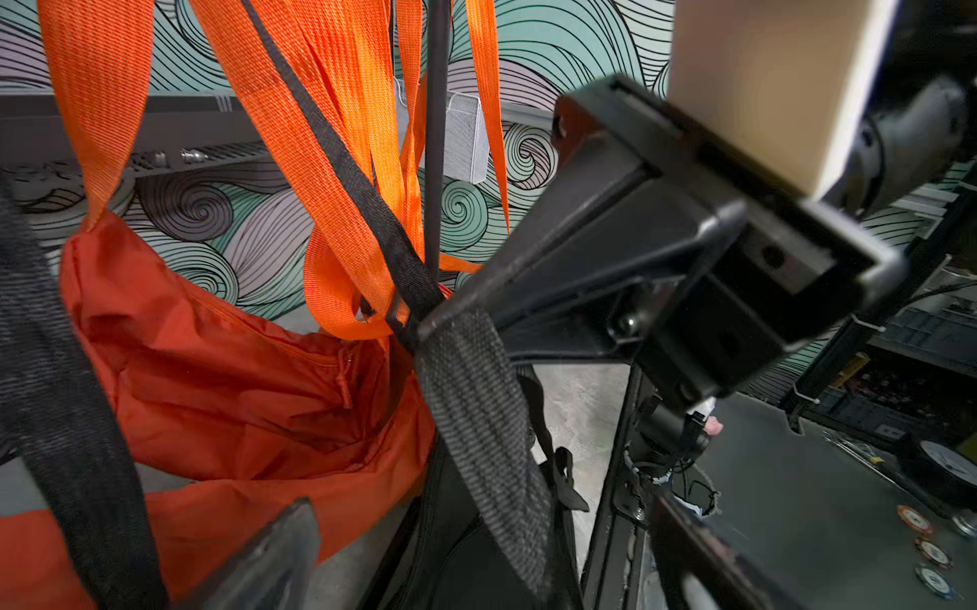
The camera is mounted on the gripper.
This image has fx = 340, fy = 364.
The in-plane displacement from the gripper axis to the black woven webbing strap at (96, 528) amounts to 15.7 cm left and 4.8 cm down.
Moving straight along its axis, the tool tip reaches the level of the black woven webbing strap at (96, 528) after 2.4 cm.
